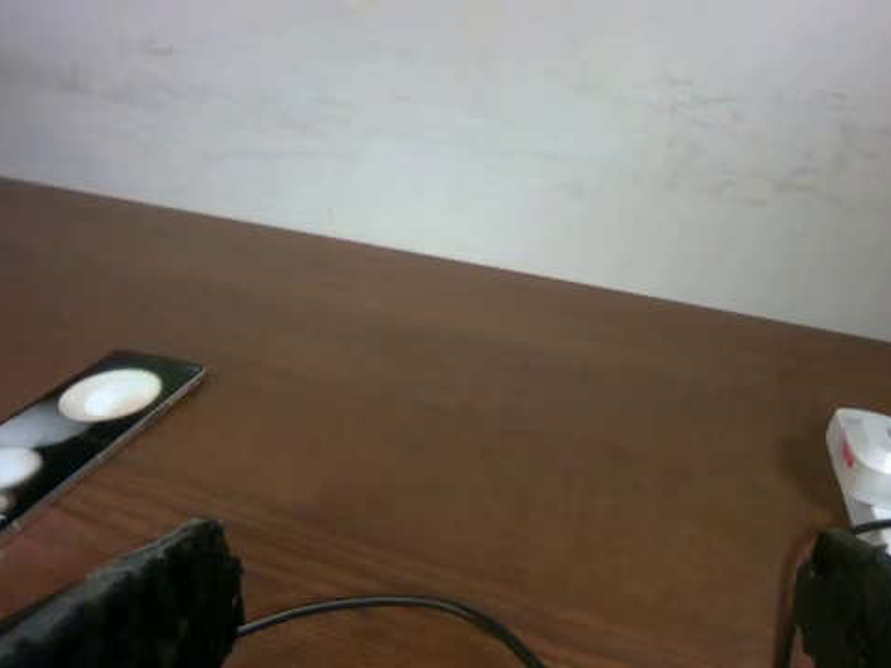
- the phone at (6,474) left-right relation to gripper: Left
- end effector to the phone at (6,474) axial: 18 cm
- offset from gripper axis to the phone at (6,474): 28 cm to the left and 13 cm down
